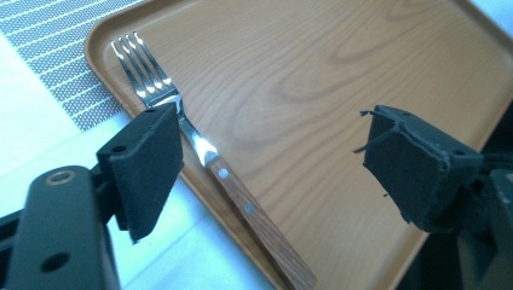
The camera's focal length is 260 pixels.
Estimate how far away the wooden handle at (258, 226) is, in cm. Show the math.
Real size ≈ 1.4 cm
Endpoints: (251, 232), (269, 219)
Apparent size = √((269 - 251)² + (232 - 219)²) = 22 px
Depth = focal length × real size / apparent size = 260 × 1.4 / 22 = 16.5 cm
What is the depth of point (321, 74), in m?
0.226
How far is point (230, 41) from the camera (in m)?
0.215
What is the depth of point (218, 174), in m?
0.171
